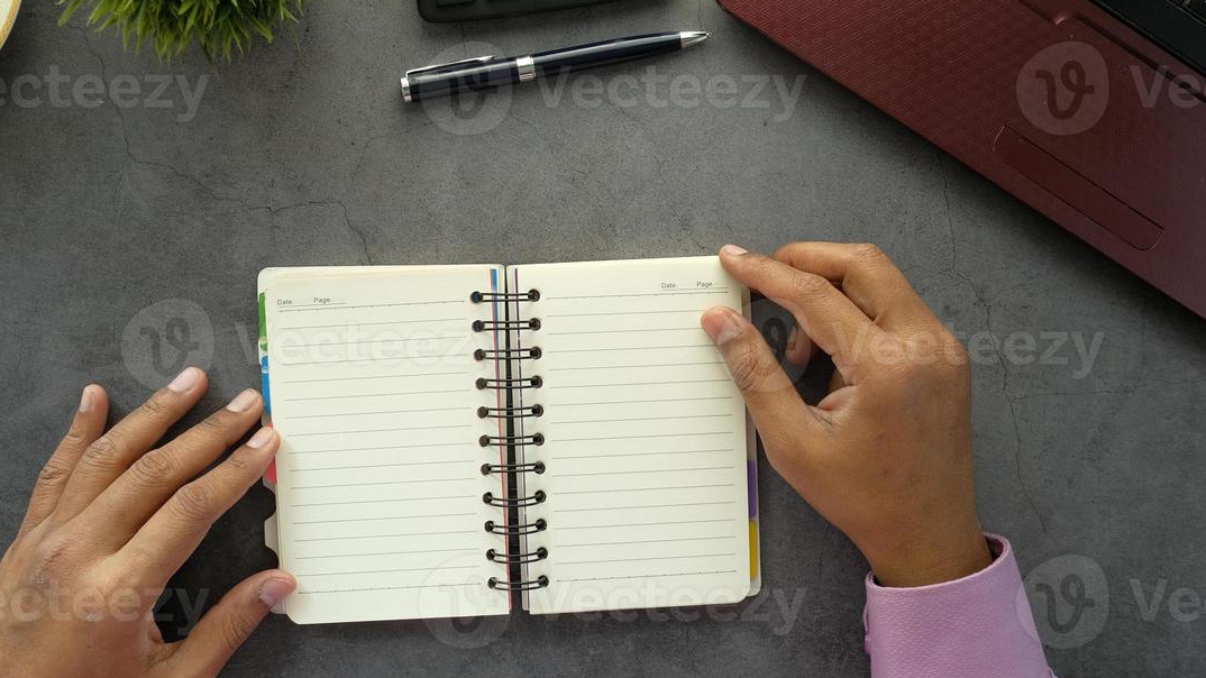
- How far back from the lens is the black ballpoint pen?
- 50.6 cm
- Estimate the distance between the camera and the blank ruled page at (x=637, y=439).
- 51.4 cm
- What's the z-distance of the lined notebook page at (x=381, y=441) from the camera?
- 51.1 cm
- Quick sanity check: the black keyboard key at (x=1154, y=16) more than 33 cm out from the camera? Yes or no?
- yes
